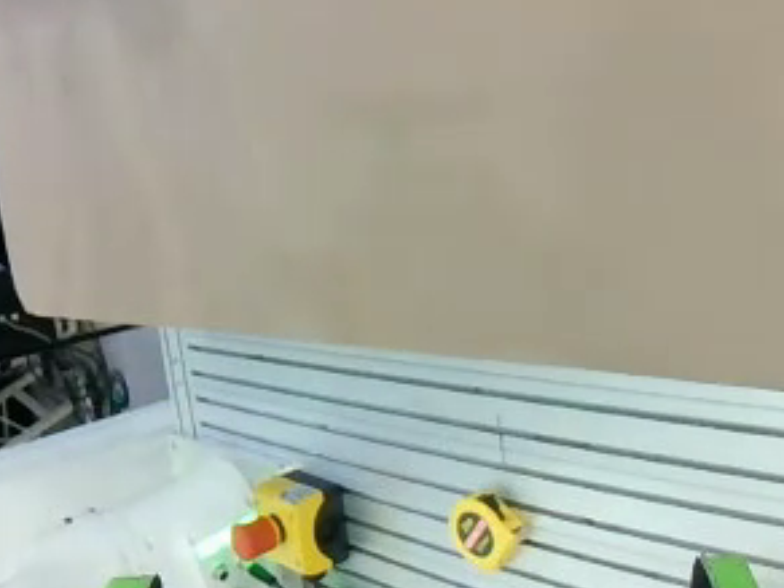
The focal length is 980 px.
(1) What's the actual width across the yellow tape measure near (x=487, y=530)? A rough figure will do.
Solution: It's about 6 cm across.
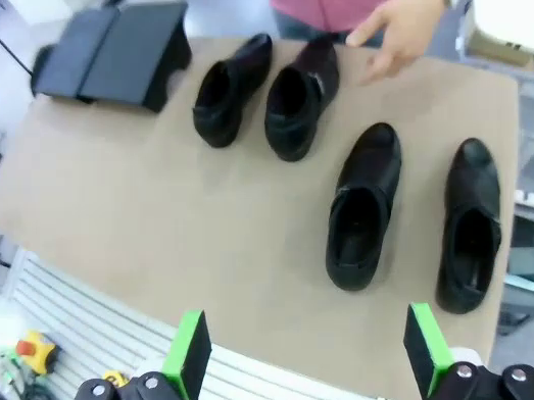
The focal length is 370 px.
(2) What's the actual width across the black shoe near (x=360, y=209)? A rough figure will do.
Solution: It's about 8 cm across.
